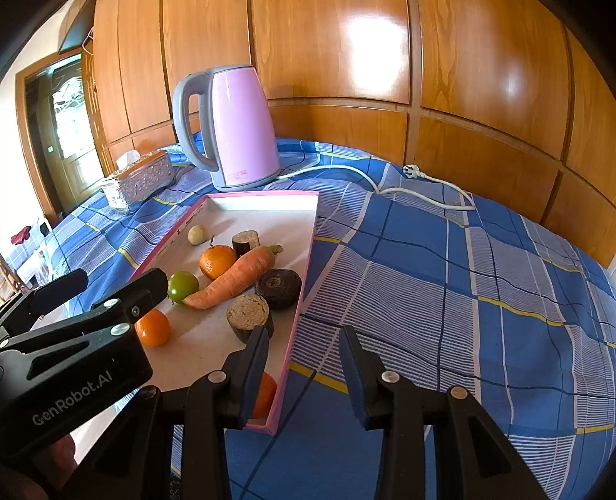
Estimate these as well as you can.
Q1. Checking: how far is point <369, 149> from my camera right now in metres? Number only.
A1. 0.474

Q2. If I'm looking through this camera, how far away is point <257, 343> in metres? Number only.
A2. 0.097

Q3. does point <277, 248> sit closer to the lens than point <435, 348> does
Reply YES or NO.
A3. NO.

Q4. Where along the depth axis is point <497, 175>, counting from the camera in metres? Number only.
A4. 0.359

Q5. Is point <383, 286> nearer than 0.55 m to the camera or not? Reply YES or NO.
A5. YES.

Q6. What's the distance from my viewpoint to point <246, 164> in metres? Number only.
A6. 0.387

